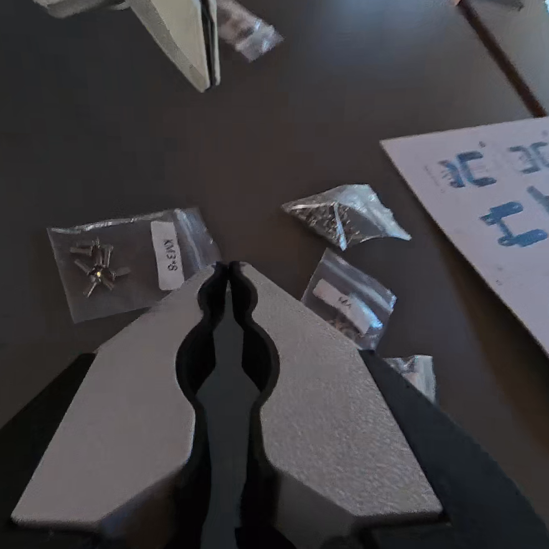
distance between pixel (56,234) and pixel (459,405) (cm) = 18
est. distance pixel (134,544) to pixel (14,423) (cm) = 3
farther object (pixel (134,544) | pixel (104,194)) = pixel (104,194)
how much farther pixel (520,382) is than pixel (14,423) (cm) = 15
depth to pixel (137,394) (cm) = 8
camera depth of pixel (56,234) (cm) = 16
